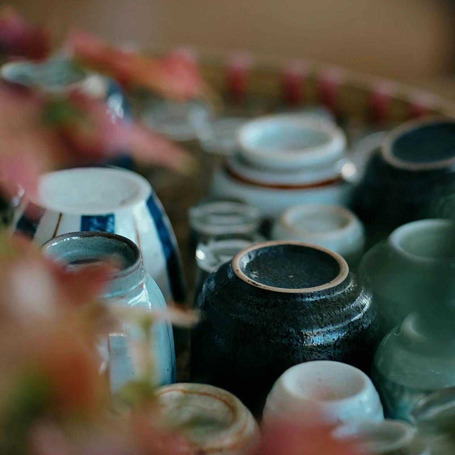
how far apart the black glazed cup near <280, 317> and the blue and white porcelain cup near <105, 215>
Approximately 11.3 cm.
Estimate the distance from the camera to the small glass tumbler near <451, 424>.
Approximately 57.8 cm.
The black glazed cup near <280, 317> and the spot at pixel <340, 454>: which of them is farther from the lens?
The black glazed cup near <280, 317>.
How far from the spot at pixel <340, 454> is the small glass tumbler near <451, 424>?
Approximately 10.1 cm.
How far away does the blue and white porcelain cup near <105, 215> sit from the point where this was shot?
Approximately 67.9 cm.
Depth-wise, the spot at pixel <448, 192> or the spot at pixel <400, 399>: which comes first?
The spot at pixel <400, 399>.
